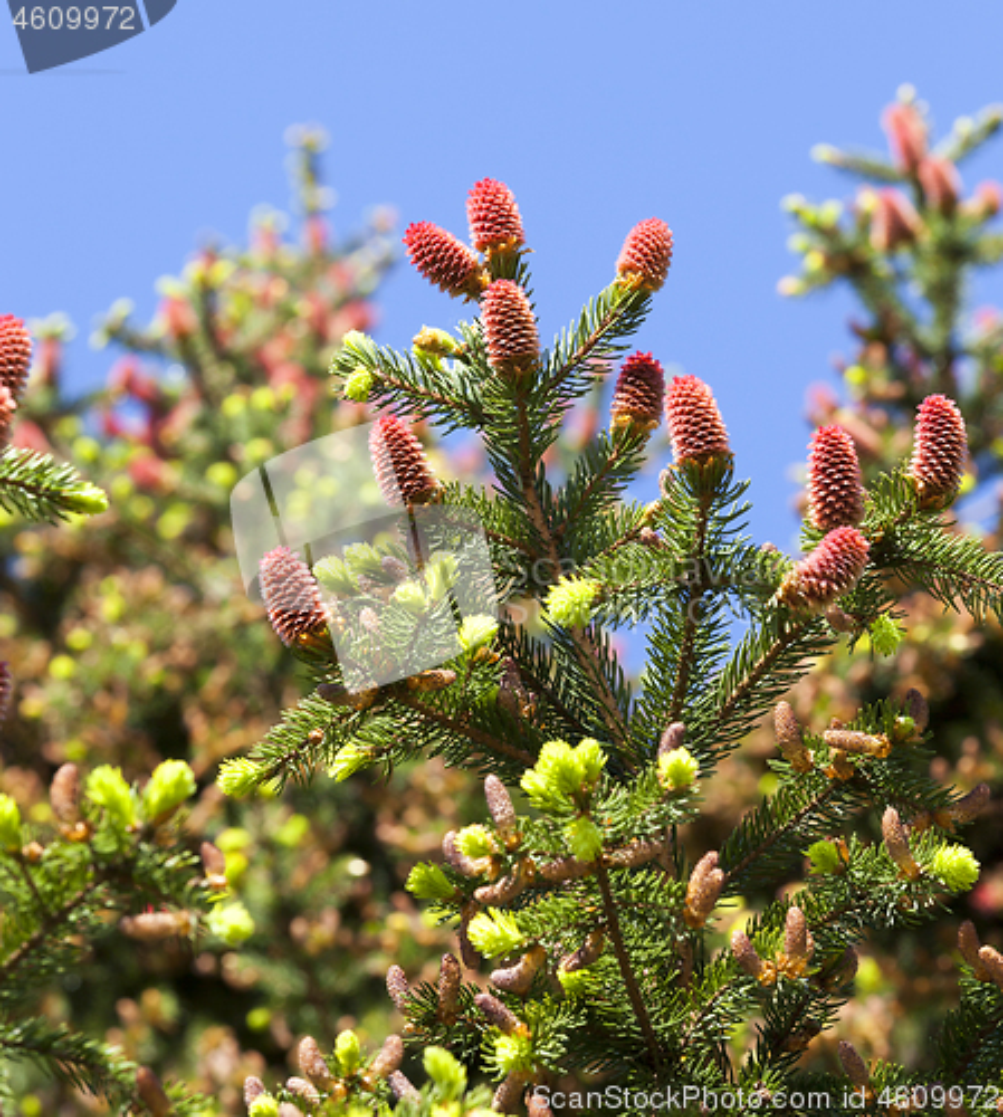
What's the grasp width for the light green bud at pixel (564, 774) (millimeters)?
22 millimeters
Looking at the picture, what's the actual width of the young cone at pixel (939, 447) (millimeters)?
22 millimeters
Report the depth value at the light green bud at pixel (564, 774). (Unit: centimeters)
57.3 centimeters
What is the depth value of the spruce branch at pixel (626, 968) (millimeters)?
615 millimeters
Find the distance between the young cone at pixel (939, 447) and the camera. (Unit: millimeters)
669 millimeters
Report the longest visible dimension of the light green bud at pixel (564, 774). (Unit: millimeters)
32 millimeters
